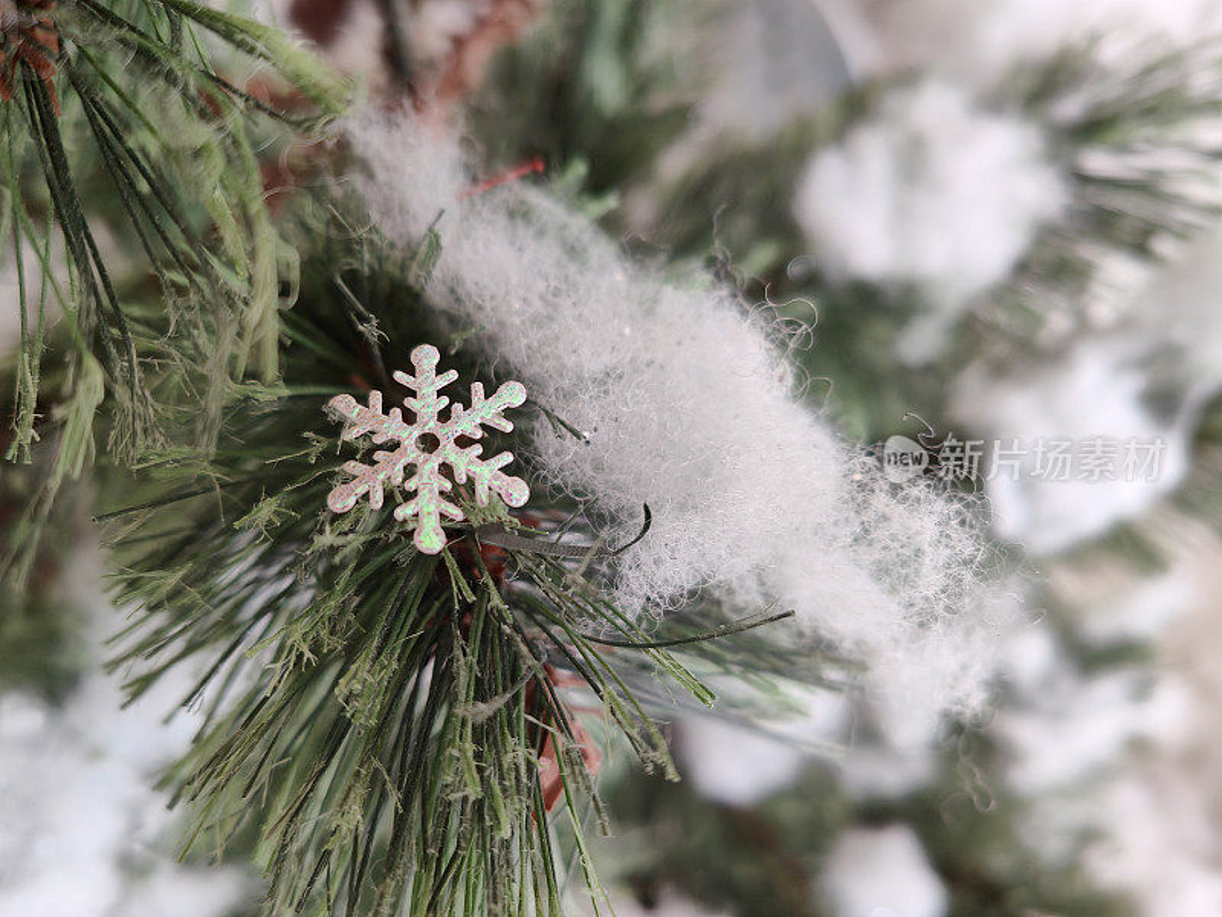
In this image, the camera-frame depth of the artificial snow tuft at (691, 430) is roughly 0.093 m.
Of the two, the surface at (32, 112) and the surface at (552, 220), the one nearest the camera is the surface at (32, 112).
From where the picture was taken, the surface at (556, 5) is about 0.127 m away.
